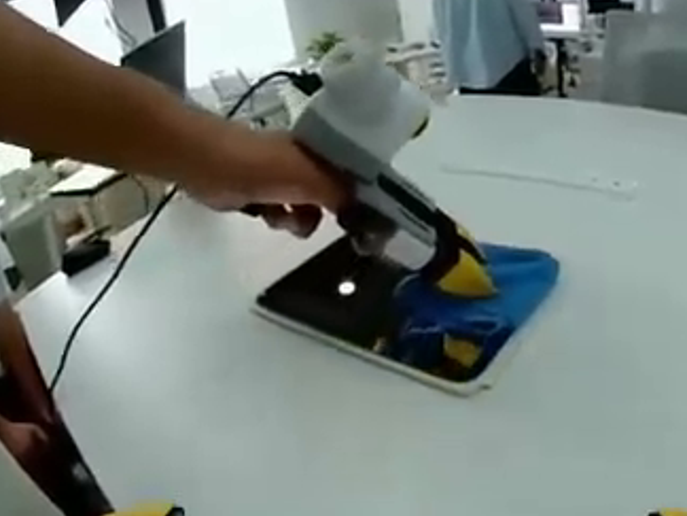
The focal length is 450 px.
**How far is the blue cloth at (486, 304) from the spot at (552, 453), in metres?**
approximately 0.129 m

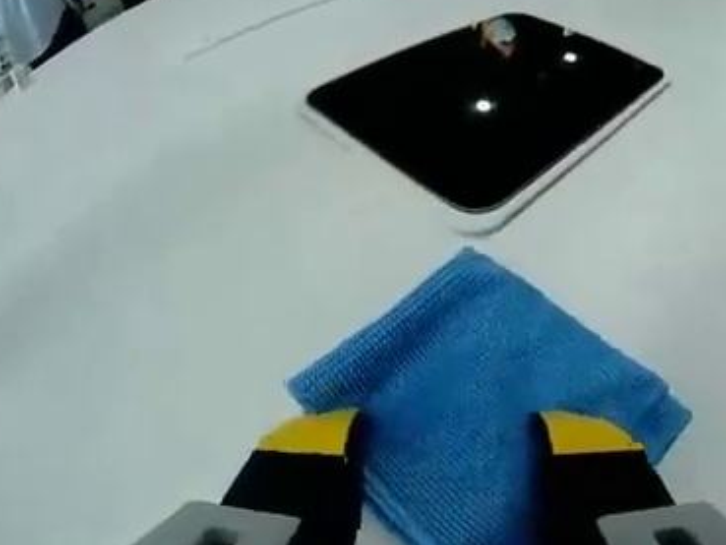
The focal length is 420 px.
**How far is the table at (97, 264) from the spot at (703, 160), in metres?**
approximately 0.371 m

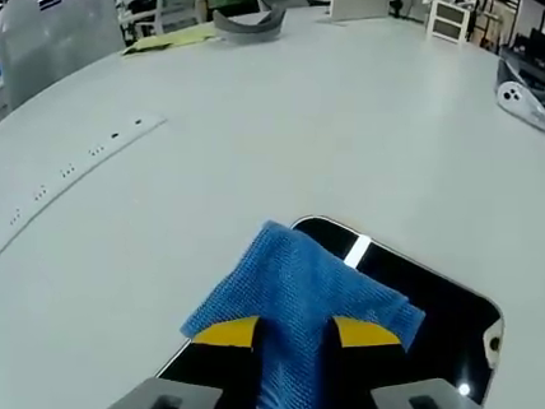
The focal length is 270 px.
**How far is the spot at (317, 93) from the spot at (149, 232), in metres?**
approximately 0.272 m

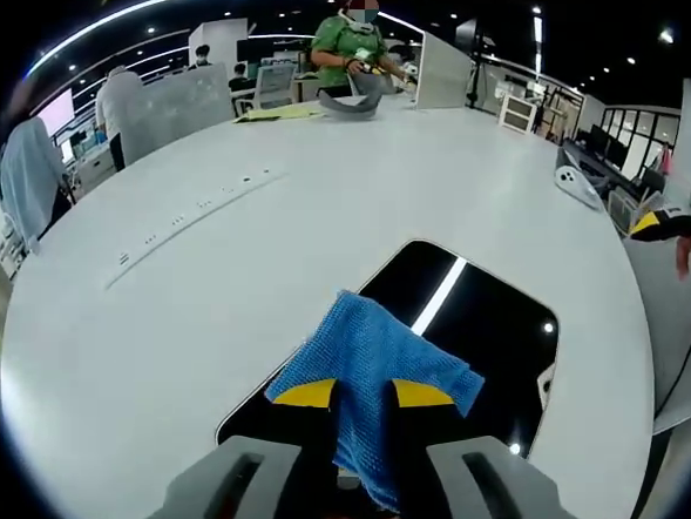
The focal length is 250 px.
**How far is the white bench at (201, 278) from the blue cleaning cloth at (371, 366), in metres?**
approximately 0.166 m

